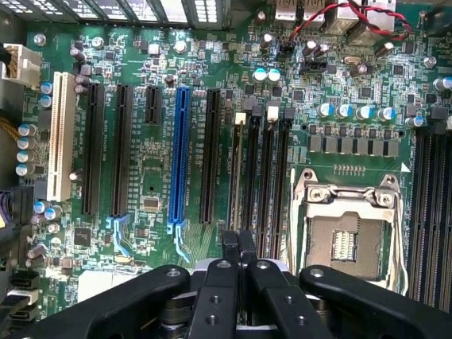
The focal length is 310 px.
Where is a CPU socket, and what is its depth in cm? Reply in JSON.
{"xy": [344, 232], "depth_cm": 21.1}
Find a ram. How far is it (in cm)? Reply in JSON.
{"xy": [235, 174], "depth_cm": 21.3}
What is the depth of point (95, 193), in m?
0.216
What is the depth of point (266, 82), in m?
0.214
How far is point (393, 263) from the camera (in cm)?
21.0
